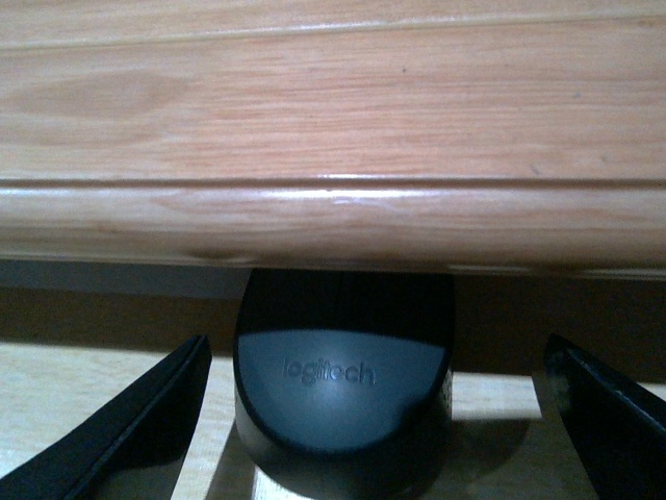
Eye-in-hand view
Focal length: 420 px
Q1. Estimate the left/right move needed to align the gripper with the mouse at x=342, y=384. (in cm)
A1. Probably 0.6 cm to the left.

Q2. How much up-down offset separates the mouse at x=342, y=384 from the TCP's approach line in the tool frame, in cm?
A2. Move 0.3 cm down.

